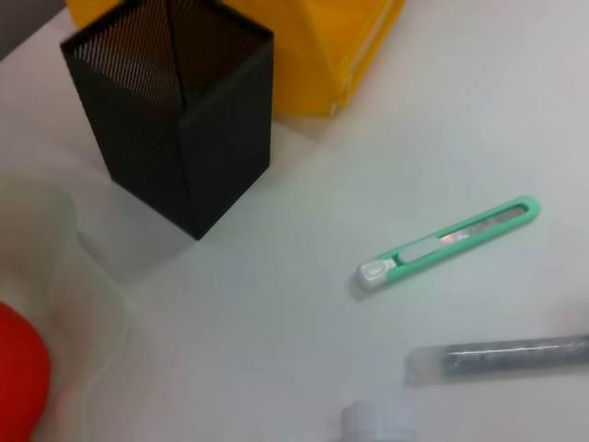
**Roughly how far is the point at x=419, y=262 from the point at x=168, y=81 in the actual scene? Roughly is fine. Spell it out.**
Seventeen centimetres

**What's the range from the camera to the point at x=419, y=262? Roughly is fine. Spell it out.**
Thirty-two centimetres

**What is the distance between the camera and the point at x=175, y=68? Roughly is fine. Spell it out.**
Thirty-two centimetres

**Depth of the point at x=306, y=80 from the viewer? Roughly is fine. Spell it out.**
Thirty-three centimetres

